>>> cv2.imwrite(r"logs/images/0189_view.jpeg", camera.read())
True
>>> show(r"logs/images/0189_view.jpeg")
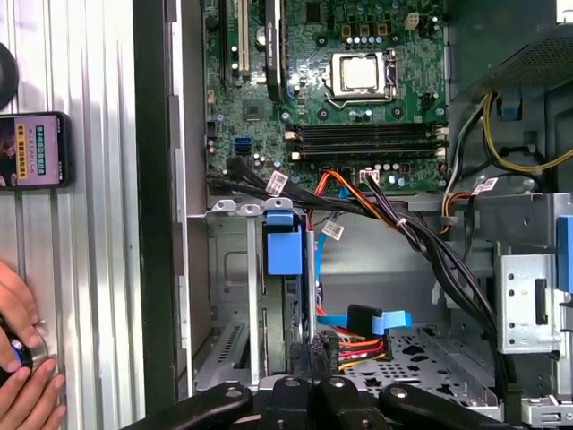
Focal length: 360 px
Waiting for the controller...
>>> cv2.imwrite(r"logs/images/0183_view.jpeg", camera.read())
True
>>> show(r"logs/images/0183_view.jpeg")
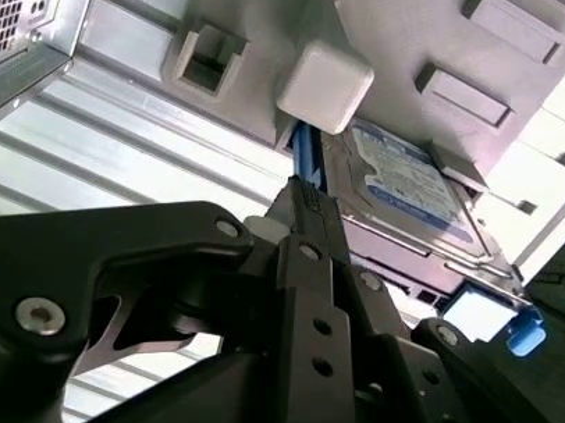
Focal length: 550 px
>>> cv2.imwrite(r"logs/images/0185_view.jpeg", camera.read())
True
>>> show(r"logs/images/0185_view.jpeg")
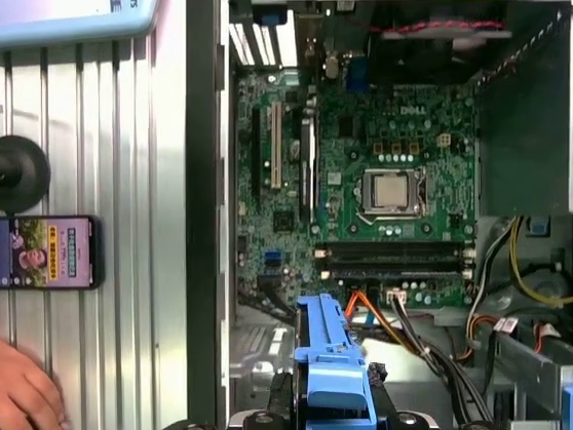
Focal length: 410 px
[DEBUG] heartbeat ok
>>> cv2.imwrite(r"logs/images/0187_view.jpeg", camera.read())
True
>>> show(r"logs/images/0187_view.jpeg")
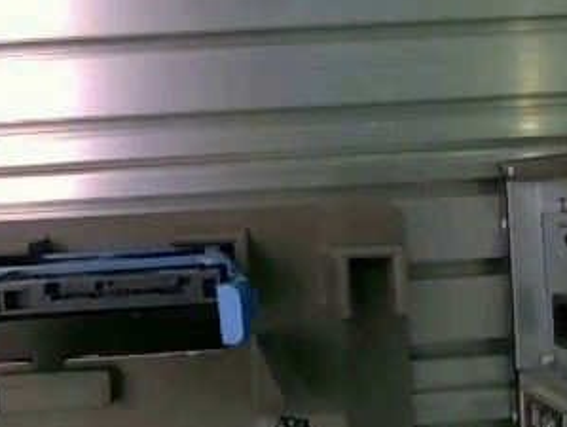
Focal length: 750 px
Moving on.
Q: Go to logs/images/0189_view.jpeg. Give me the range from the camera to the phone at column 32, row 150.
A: 36.8 cm
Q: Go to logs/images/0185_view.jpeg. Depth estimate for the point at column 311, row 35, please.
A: 34.3 cm
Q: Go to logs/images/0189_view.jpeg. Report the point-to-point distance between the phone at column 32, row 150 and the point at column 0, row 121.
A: 4.7 cm
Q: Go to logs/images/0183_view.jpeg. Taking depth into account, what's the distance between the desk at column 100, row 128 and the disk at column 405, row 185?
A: 20.6 cm
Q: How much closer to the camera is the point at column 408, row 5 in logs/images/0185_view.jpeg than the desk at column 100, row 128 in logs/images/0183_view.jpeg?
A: 9.7 cm
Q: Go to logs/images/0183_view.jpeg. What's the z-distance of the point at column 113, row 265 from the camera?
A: 8.9 cm
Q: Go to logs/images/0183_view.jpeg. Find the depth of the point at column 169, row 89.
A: 35.2 cm
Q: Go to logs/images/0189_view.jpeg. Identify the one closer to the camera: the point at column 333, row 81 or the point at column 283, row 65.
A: The point at column 283, row 65
